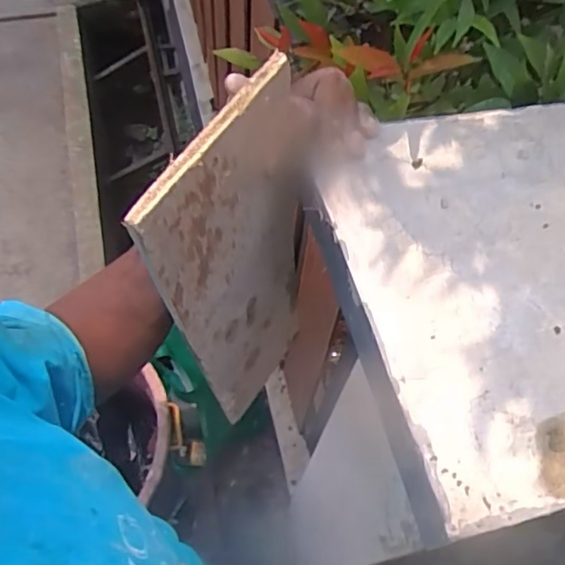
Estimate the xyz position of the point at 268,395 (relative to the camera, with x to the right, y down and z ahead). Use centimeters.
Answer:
(-3.1, 26.1, 133.0)

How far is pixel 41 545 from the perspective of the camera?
0.769ft

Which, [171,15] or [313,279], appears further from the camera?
[171,15]

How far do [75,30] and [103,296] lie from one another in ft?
7.979

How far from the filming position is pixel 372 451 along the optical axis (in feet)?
3.945

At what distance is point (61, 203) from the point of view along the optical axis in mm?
2125

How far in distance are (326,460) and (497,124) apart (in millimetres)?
1019

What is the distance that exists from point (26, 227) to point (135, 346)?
5.951ft

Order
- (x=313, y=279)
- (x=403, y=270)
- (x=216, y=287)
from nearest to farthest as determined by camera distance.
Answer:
(x=403, y=270)
(x=216, y=287)
(x=313, y=279)

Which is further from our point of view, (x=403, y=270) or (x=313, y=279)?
(x=313, y=279)

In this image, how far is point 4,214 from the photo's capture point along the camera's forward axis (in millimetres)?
2059

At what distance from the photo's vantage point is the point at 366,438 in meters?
1.203

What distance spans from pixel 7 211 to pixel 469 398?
213.0 cm

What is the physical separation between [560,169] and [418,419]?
18.6 centimetres

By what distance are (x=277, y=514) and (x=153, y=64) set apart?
6.525ft

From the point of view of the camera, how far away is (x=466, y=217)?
323mm

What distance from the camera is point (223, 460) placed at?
1.433 meters

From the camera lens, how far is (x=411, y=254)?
30.8 centimetres

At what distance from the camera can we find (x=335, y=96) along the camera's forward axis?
327 millimetres

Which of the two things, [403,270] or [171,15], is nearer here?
[403,270]

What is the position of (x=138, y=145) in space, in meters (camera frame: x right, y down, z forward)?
(-0.657, -0.623, 2.606)

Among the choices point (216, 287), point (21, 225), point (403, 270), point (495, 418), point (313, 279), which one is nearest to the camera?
point (495, 418)

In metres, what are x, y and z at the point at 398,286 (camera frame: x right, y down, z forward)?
(0.060, 0.002, 0.299)
